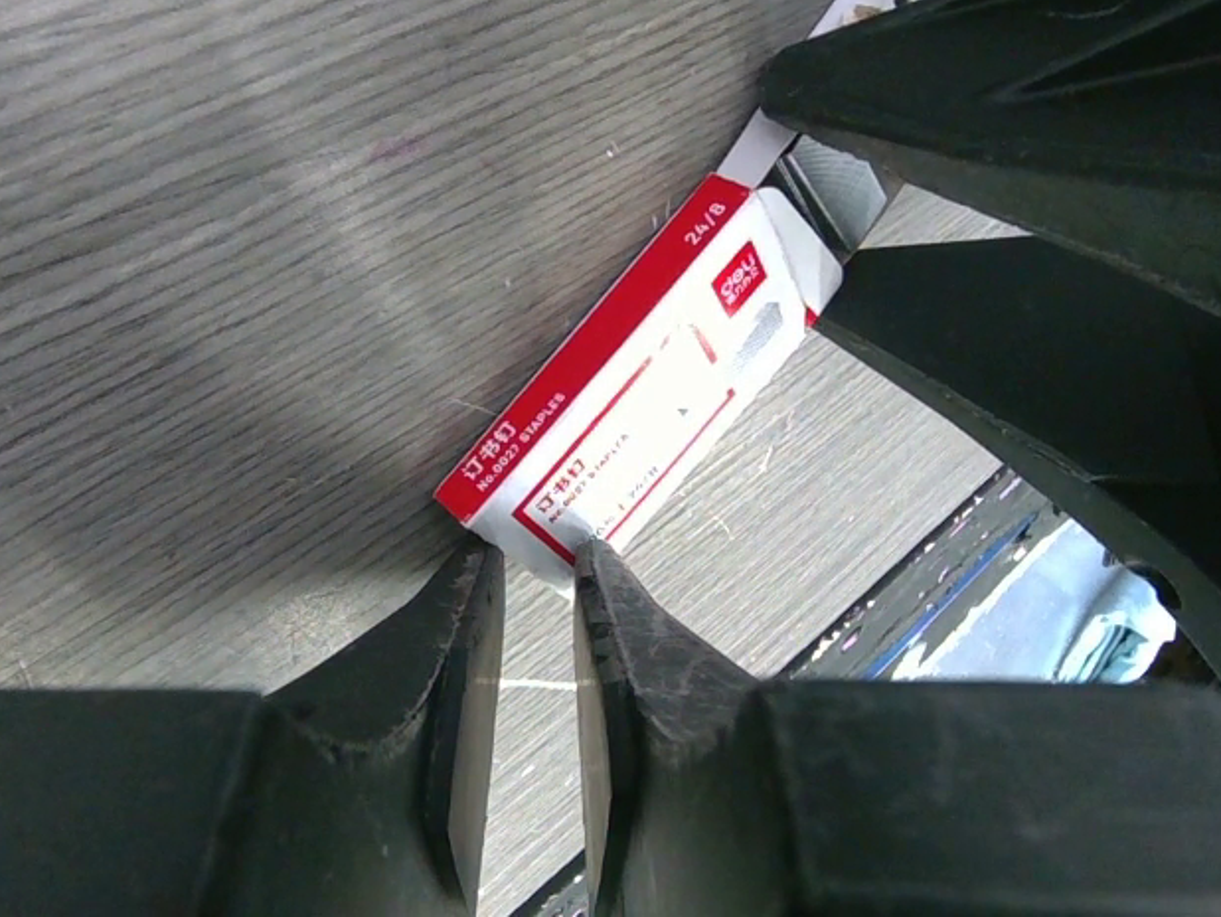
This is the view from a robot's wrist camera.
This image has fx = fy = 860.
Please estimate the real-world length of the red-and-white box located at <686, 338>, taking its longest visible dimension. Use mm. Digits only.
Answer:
72
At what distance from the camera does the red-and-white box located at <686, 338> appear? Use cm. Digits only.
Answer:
13.6
